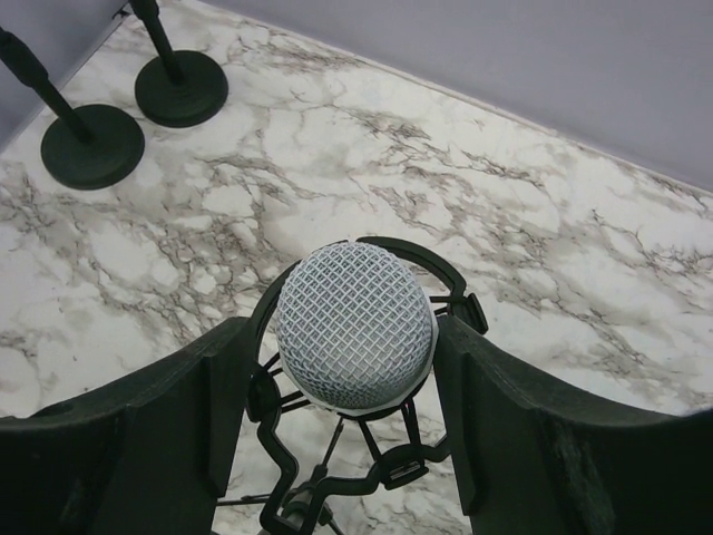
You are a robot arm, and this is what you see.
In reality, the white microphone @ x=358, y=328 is 4.7 centimetres wide.
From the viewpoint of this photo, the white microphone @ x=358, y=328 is 12.7 centimetres away.
